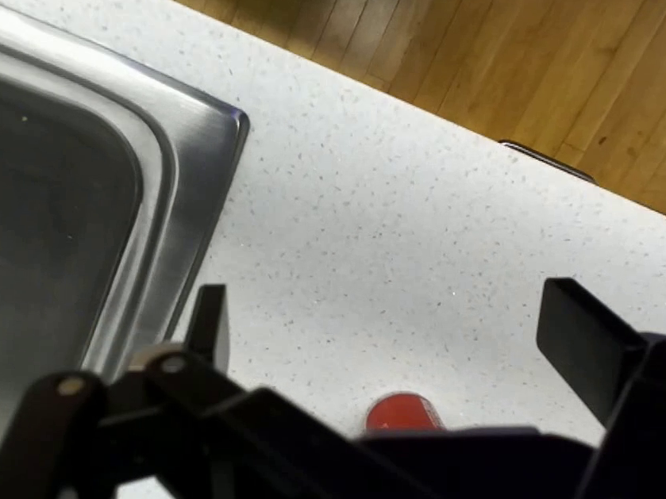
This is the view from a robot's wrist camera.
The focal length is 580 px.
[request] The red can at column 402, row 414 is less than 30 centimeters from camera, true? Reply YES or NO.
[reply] NO.
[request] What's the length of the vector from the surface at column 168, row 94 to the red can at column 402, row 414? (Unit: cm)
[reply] 27.5 centimeters.
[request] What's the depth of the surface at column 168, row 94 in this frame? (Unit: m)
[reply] 0.346 meters.
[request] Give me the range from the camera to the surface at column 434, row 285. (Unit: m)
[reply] 0.424 meters.
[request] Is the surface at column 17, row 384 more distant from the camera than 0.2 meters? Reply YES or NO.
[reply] YES.
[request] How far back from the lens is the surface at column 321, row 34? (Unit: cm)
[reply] 117.7 centimeters.
